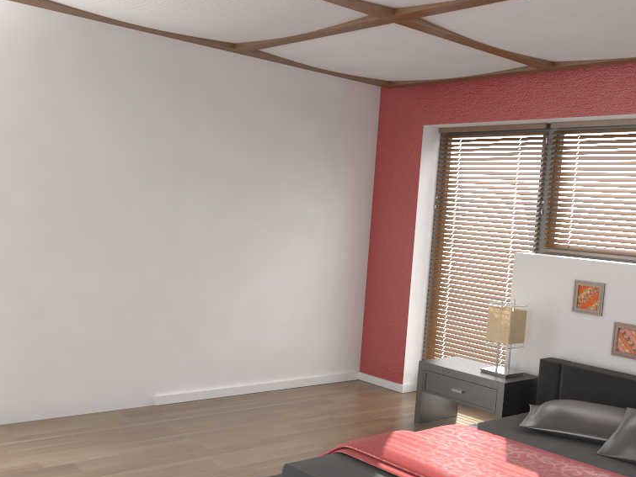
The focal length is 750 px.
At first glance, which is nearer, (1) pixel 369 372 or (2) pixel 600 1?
(2) pixel 600 1

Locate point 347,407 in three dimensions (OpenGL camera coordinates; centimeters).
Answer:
(21, -121, -529)

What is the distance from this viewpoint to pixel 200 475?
3763mm

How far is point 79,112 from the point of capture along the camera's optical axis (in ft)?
14.9

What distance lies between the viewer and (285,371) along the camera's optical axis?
5.73 m

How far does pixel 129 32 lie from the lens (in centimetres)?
472

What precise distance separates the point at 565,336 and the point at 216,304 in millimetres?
2367

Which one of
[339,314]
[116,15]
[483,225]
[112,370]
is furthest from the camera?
[339,314]

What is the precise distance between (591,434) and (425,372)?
56.5 inches

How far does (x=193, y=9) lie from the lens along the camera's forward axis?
371 cm

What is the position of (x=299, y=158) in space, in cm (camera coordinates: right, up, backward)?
(-14, 60, -567)

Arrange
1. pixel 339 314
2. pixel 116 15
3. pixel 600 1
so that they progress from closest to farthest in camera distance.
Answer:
pixel 600 1 < pixel 116 15 < pixel 339 314

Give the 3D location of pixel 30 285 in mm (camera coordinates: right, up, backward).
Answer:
(-1698, -280, -4432)

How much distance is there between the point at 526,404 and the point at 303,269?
198 cm

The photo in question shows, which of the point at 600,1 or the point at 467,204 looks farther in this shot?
the point at 467,204

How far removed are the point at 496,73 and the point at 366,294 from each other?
2151 millimetres

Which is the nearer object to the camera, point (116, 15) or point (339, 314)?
point (116, 15)

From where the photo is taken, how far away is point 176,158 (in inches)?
197

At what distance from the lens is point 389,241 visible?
6.03 m

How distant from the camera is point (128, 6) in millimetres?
3789

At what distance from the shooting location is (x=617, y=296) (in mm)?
4428

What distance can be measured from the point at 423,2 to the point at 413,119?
2.42 meters

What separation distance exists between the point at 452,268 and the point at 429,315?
438mm
